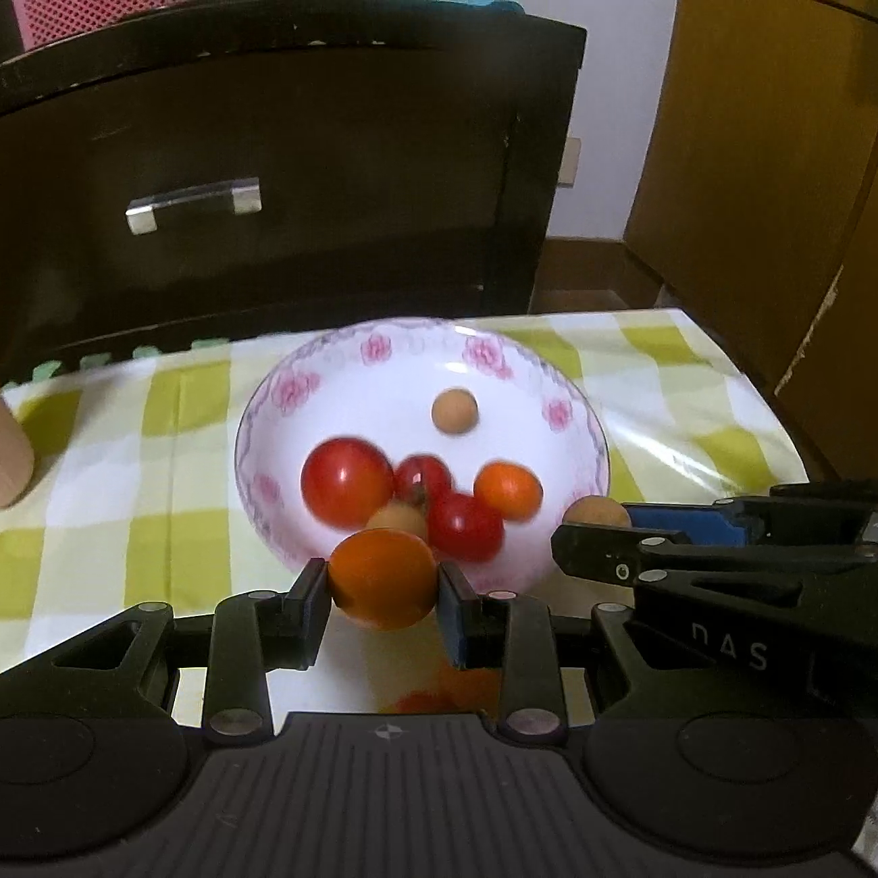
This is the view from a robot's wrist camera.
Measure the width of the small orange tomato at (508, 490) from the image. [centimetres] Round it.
About 3 centimetres, judging by the image.

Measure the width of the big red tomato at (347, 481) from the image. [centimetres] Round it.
About 4 centimetres, judging by the image.

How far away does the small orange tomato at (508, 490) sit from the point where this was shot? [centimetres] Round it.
About 22 centimetres.

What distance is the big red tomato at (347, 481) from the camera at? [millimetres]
About 218 millimetres.

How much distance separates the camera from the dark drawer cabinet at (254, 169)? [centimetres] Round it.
Roughly 29 centimetres from the viewpoint.

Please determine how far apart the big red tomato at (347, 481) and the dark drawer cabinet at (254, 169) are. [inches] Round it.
I'd say 9 inches.

